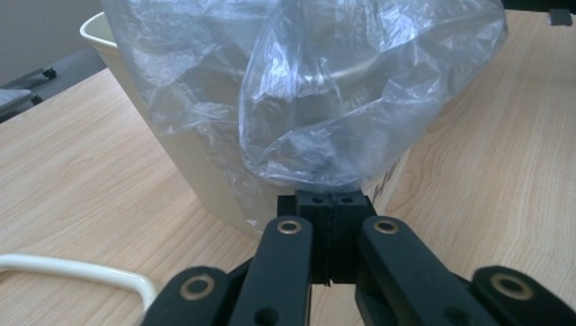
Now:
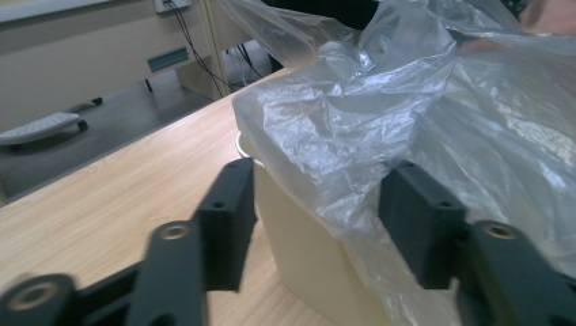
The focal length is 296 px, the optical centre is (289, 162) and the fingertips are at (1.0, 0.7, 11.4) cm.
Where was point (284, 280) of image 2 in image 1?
[203, 200]
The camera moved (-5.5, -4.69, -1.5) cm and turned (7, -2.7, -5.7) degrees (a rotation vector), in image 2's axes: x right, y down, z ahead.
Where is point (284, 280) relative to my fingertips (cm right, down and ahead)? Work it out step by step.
Same point in image 1: (203, 200)
Lens distortion: small
Corrected for the turn = (203, 200) rotated by (-7, 2.7, 5.7) degrees = (211, 229)
Disparity in x = 211 - 284 = -73 px
Pixels from centre = 211 - 289 = -78 px
Depth = (focal length * move right - pixels from centre * move ahead) / disparity = (296 * (-5.5) - (-78) * (-1.5)) / (-73) = (-1628 - 117) / (-73) = -1745 / (-73) = 23.9 cm
Right of the camera = (x - centre x) * depth / focal length = (284 - 289) * 23.9 / 296 = -0.4 cm
Down from the camera = (y - centre y) * depth / focal length = (280 - 162) * 23.9 / 296 = 9.5 cm
From the fingertips = (right, down, depth) - fingertips = (-0.4, 9.5, 23.9) - (1.0, 0.7, 11.4) = (-1.4, 8.8, 12.5) cm
Would closing now pinch that exact spot? no
